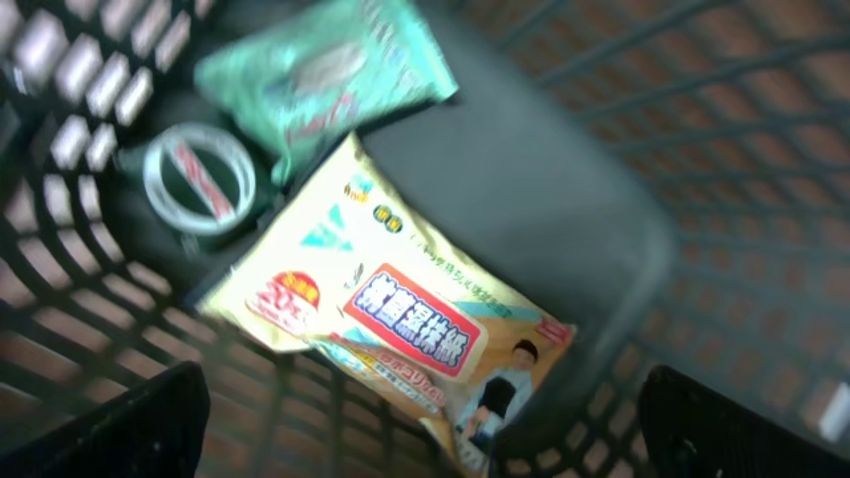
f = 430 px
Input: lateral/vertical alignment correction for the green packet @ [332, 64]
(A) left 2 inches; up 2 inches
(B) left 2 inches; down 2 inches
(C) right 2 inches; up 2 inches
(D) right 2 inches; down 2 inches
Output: A
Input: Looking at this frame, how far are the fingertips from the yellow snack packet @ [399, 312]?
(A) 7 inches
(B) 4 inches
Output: A
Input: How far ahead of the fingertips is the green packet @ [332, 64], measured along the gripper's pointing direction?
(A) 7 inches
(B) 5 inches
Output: A
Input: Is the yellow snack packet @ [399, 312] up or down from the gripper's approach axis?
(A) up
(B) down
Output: B
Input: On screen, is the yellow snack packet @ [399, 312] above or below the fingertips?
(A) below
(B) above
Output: B
